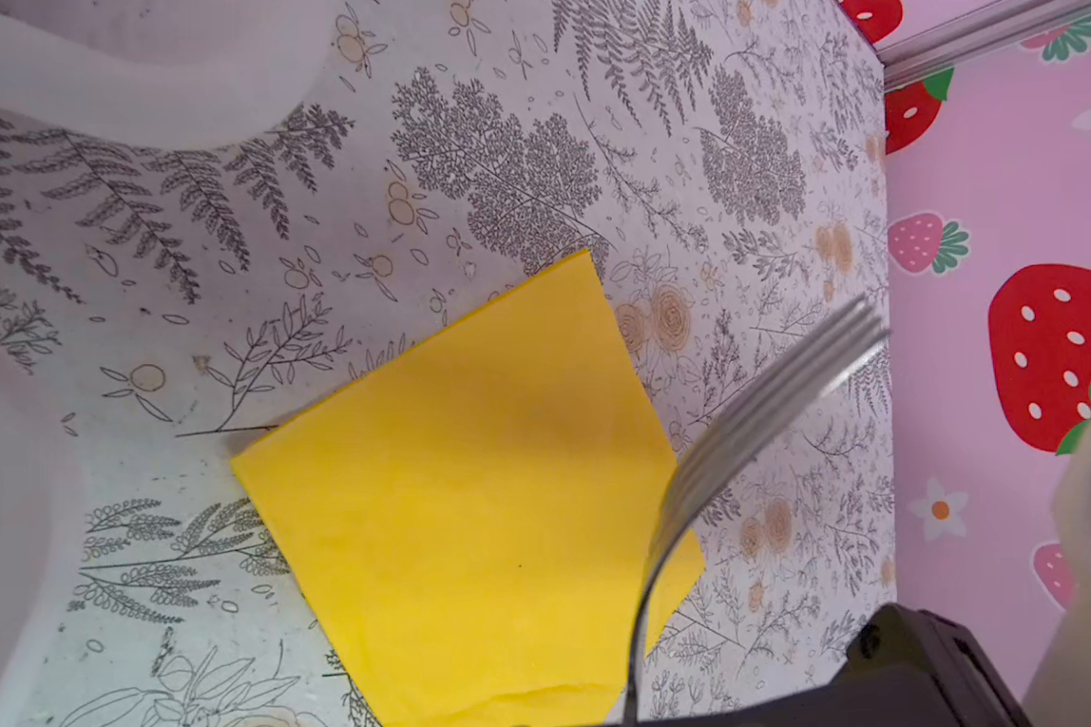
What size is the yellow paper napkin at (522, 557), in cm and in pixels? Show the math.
Actual span ≈ 20.0 cm
Endpoints: (404, 354), (610, 709)
Apparent span = √((610 - 404)² + (709 - 354)²) = 410 px
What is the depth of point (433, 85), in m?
0.279
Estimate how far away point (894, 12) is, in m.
0.687
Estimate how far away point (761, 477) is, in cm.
46.7
